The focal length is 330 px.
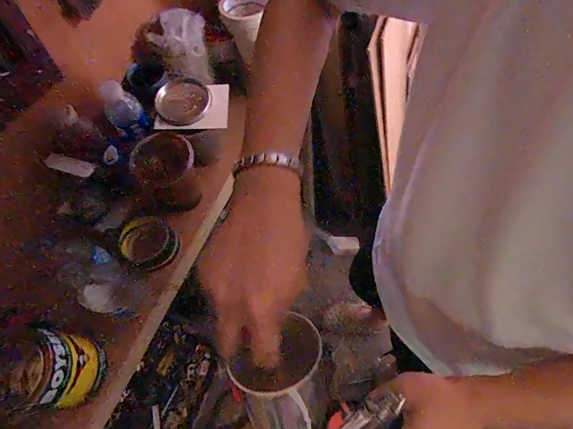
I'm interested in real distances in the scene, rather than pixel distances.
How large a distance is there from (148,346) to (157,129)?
0.376 meters

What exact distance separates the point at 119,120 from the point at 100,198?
0.413 feet

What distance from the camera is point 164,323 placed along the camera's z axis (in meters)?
0.603

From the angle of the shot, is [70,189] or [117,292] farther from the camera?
[117,292]

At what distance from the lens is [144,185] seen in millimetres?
543

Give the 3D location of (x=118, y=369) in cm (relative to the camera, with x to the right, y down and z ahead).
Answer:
(-28.2, 26.1, 55.6)

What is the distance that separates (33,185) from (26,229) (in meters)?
0.067

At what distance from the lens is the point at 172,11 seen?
1.802 ft

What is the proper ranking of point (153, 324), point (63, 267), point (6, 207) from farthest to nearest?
point (153, 324)
point (63, 267)
point (6, 207)

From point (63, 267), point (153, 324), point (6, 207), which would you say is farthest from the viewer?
point (153, 324)

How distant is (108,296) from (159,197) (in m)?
0.185

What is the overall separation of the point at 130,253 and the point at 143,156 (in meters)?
0.169

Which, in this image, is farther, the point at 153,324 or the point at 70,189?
the point at 153,324

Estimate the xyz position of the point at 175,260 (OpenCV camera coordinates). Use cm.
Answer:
(-20.2, 8.3, 60.2)

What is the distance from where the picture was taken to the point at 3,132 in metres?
0.415

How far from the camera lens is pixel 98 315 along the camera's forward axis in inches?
21.49

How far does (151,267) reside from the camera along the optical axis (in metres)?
0.585

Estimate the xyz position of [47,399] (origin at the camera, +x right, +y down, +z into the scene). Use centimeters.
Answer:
(-27.9, 21.6, 38.6)

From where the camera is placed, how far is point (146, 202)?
0.555 m

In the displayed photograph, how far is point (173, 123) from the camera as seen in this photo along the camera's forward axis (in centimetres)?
54.6

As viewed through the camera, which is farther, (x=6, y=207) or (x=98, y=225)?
(x=98, y=225)

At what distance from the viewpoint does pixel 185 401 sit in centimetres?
58.9

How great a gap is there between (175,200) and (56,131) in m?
0.196
